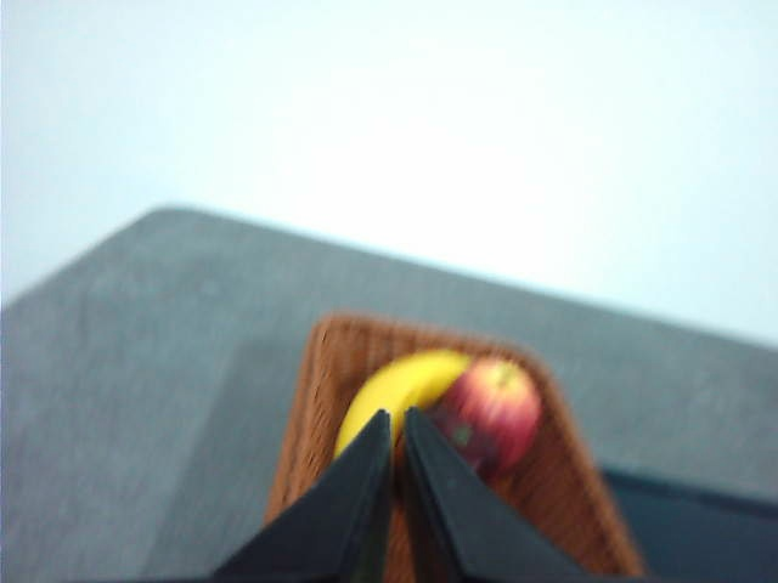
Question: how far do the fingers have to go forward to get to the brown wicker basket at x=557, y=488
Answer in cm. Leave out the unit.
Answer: 18.1

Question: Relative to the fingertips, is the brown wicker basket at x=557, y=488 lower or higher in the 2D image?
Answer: lower

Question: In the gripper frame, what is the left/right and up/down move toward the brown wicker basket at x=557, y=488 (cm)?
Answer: 10.0 right, 17.0 down

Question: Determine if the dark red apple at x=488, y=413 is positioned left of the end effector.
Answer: no

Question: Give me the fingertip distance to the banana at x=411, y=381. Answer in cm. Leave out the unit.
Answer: 27.7

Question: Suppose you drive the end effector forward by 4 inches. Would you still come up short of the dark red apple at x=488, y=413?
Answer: yes

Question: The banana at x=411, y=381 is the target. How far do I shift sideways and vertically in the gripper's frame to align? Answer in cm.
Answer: 0.9 right, 13.0 down

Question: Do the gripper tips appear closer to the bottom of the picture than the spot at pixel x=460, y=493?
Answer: no

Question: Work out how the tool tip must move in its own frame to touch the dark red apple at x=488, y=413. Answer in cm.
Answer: 5.8 right, 13.1 down, 20.6 forward

